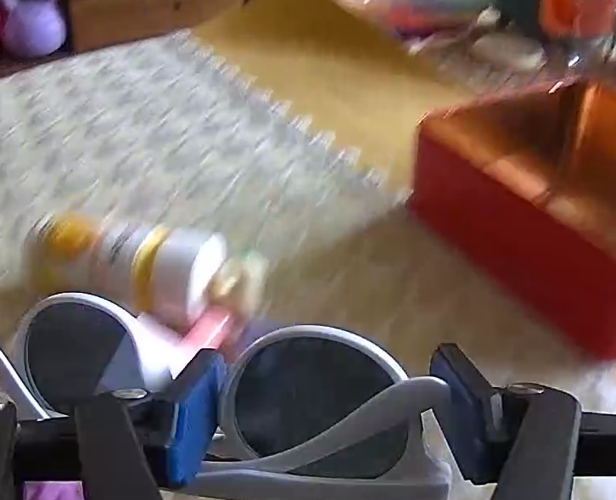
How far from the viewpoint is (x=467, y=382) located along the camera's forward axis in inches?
4.79

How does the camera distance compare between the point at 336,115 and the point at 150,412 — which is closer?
the point at 150,412

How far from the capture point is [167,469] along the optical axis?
9.7 cm

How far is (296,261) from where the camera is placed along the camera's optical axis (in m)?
0.378

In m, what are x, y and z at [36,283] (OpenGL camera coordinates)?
(-0.152, -0.020, -0.333)

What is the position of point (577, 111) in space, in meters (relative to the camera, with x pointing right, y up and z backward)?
(0.213, 0.108, -0.463)

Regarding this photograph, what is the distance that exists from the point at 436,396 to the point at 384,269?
0.247 m

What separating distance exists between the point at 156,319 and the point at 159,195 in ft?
0.463

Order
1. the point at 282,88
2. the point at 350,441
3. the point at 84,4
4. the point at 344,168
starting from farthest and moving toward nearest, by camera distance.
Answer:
the point at 84,4 > the point at 282,88 > the point at 344,168 > the point at 350,441

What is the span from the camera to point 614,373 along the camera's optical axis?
11.69 inches

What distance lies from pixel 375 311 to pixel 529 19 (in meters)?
0.500

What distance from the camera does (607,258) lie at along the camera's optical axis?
278 mm

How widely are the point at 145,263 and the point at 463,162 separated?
18.3cm

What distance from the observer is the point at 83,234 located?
32.6 centimetres

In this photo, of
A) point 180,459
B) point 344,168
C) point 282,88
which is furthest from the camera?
point 282,88

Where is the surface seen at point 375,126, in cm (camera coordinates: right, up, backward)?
(5.6, 10.3, -52.0)

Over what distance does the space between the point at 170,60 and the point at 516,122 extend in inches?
15.11

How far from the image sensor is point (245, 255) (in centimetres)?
38.5

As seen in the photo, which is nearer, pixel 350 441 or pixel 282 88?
pixel 350 441

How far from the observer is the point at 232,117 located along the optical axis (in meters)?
0.536

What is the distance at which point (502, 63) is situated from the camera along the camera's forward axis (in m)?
0.644

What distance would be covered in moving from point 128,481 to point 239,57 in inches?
24.59

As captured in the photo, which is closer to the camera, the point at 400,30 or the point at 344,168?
the point at 344,168
